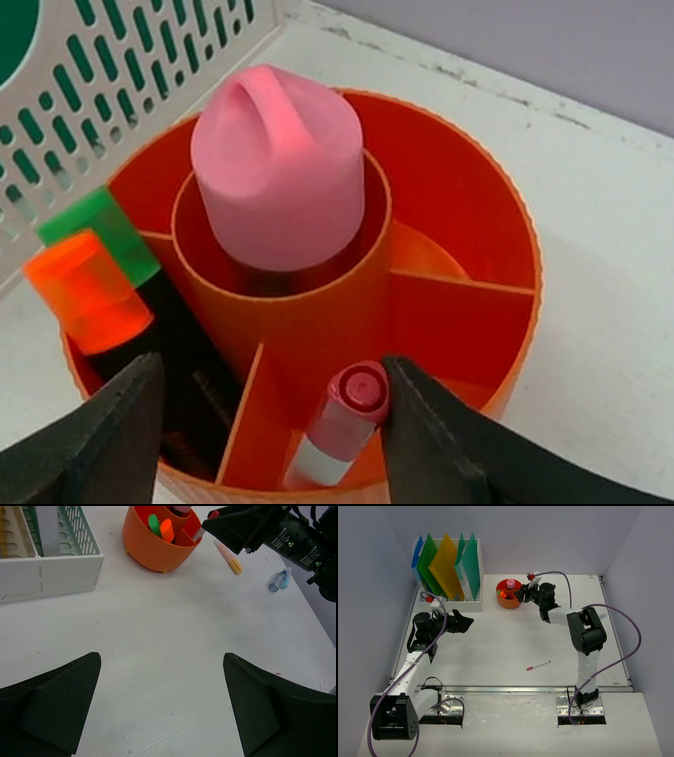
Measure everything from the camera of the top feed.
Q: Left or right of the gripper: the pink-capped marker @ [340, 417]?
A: Right, that's it.
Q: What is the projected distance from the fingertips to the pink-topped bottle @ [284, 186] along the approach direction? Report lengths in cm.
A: Approx. 3.5 cm.
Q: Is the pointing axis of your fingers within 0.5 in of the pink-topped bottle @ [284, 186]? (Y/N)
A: N.
